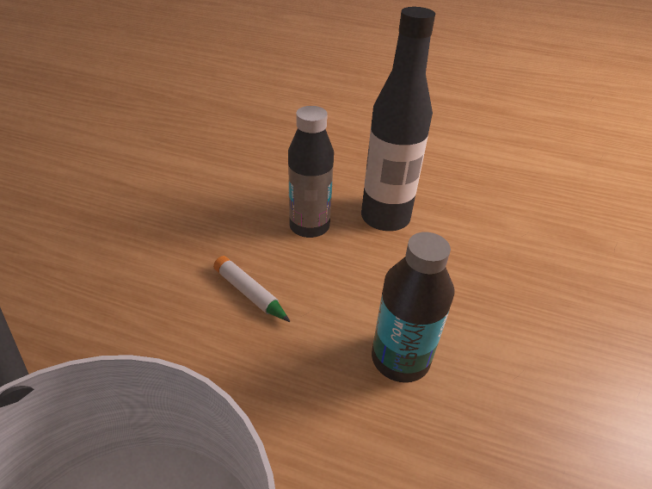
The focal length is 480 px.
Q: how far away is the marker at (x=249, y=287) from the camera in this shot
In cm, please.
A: 46.6 cm
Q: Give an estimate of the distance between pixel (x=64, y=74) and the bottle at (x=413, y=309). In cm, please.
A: 77.3 cm
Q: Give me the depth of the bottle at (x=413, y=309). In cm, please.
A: 35.1 cm
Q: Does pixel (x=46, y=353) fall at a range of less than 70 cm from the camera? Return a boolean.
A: True
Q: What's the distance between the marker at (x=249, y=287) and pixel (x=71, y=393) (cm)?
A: 19.2 cm
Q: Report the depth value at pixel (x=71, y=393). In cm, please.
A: 30.2 cm
